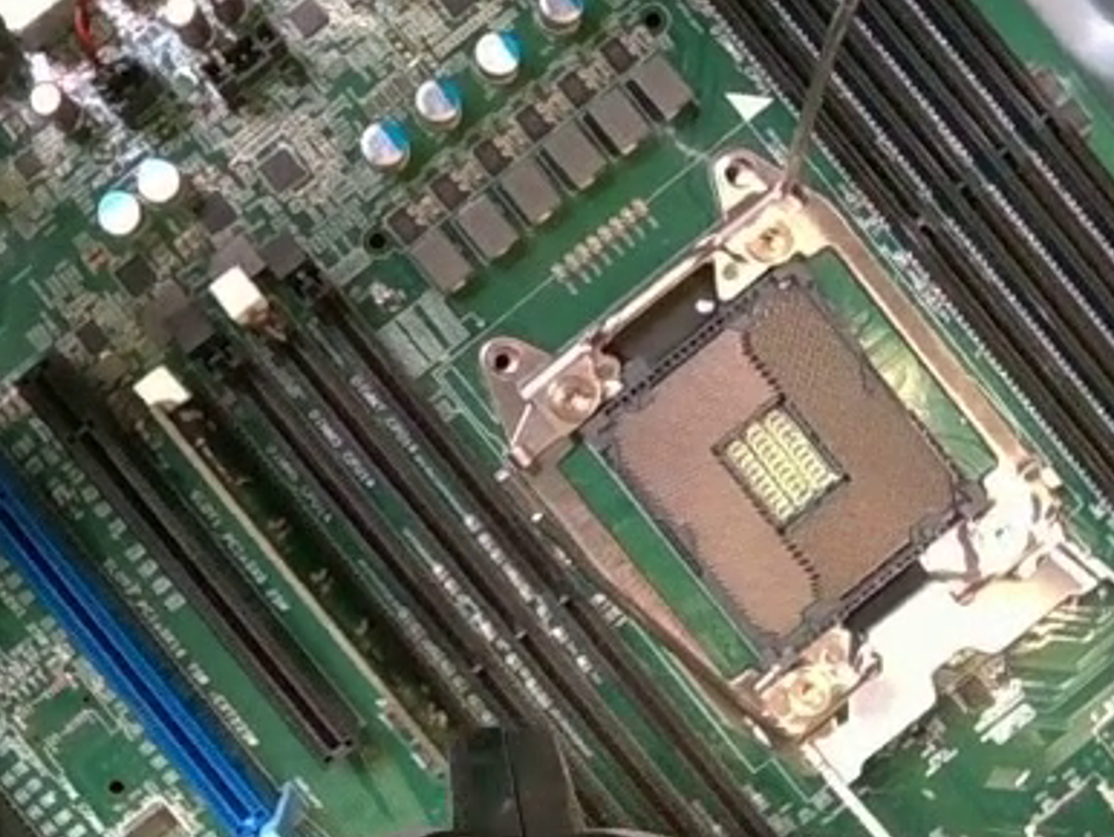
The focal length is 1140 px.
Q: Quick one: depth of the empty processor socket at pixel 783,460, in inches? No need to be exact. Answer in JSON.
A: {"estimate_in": 8}
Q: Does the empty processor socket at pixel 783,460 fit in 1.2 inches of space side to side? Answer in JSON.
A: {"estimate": false}
